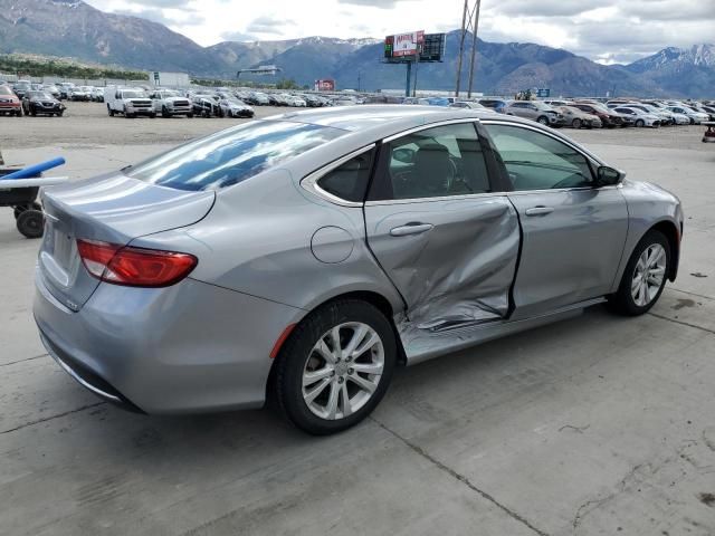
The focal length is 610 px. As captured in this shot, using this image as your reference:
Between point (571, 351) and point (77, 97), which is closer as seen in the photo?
point (571, 351)

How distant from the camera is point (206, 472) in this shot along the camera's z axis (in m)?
2.79

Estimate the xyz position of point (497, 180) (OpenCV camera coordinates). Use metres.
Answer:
(0.83, -0.52, 3.64)

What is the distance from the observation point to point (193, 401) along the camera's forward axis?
2.59 meters

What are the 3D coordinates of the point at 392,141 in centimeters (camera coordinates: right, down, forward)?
(18, -67, 321)

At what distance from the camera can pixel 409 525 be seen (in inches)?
97.1

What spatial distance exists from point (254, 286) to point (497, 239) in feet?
5.19

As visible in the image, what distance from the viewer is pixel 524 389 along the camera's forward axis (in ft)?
11.8

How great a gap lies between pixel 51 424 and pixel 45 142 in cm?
1659

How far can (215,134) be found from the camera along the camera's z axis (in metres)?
3.87

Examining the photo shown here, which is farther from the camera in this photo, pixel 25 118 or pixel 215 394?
pixel 25 118

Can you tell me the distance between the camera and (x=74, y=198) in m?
2.96

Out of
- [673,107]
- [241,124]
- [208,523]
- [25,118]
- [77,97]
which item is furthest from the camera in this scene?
[77,97]

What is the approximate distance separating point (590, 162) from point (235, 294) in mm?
2817

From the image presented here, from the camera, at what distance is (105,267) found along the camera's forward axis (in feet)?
8.26

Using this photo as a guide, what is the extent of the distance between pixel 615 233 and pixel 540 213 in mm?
836

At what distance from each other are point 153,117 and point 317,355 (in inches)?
1412

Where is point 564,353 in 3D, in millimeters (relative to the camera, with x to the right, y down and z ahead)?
(1389, 573, 4105)

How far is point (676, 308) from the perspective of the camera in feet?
16.5

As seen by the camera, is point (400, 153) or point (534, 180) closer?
point (400, 153)

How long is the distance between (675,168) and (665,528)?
1474 cm

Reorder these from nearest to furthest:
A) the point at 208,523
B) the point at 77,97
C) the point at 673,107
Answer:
1. the point at 208,523
2. the point at 673,107
3. the point at 77,97

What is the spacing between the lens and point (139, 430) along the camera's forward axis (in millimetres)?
3115
